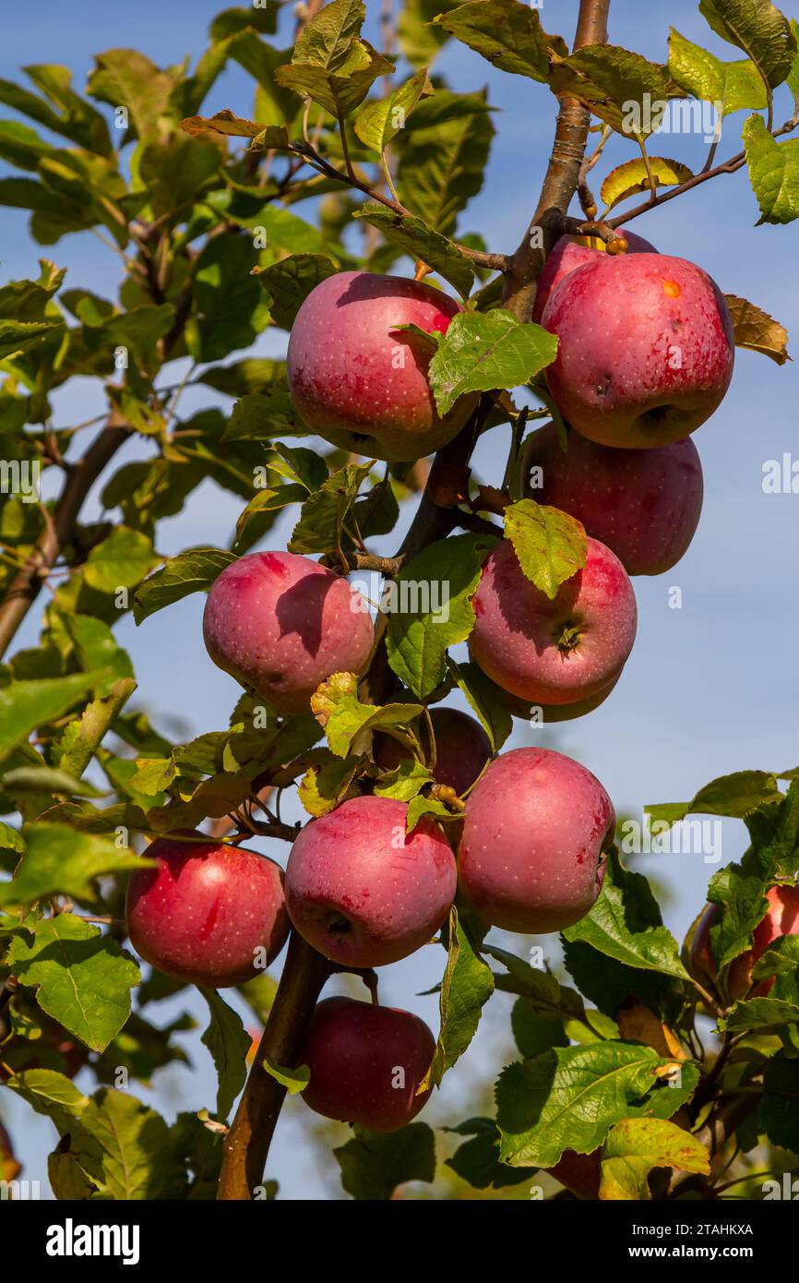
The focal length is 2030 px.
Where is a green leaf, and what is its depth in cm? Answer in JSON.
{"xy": [581, 1098], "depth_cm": 85.4}
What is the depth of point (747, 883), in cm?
90.1
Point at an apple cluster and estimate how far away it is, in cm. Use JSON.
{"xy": [512, 641], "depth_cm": 77.2}
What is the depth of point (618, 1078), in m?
0.867
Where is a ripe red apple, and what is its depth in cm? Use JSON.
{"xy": [638, 349], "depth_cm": 74.8}
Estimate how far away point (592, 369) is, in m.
0.752
